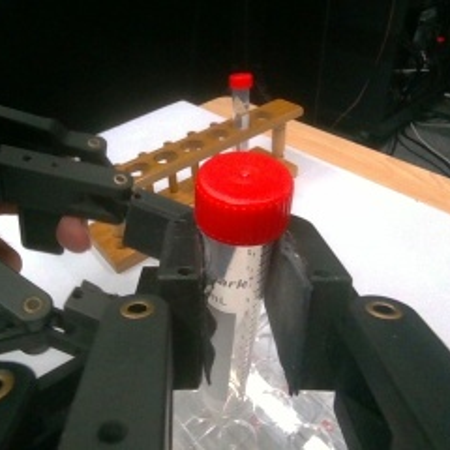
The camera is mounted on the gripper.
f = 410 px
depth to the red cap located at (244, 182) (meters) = 0.075
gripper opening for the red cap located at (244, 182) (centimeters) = 1.8
